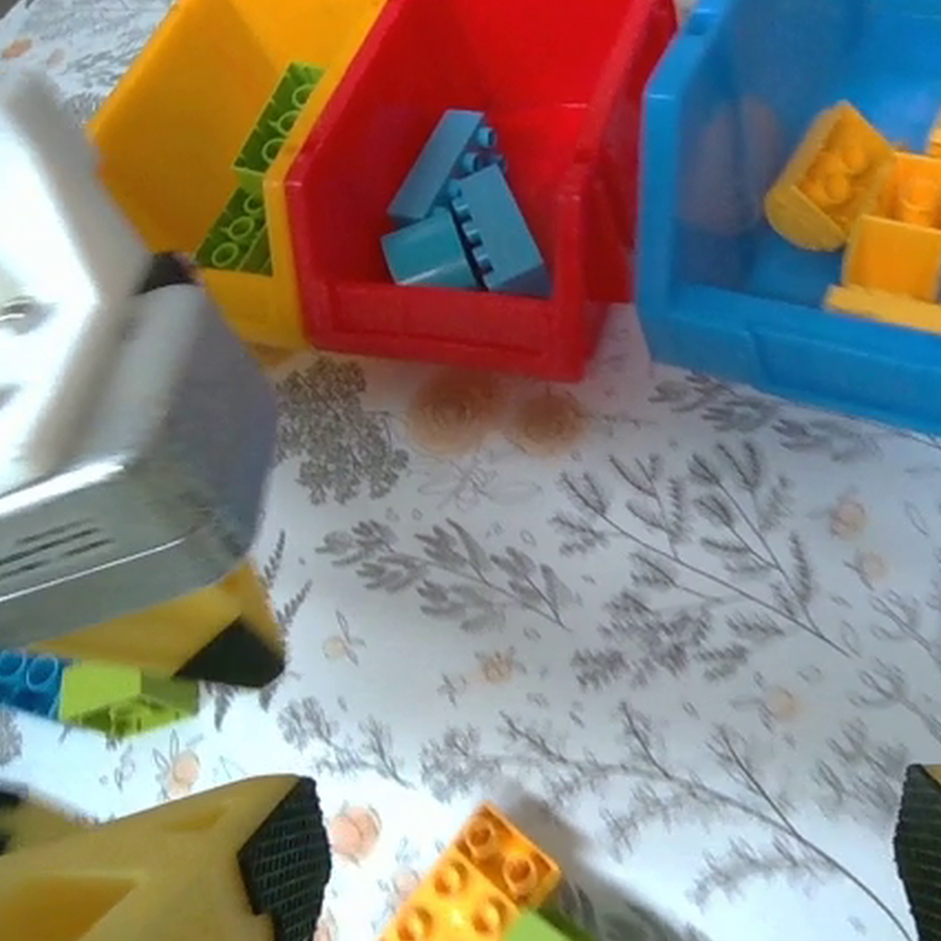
[request] How far do I shift left or right to line up with the orange brick at (451, 913)? Say it as you would aloud.
[reply] Left four centimetres
[request] Can you tell how far the orange brick at (451, 913) is from the camera? Say it as you would aloud.
[reply] Twenty-five centimetres
[request] From the wrist camera's point of view, how high or low is the orange brick at (451, 913) relative to the gripper's aim? Say it as you would aloud.
[reply] Down fourteen centimetres
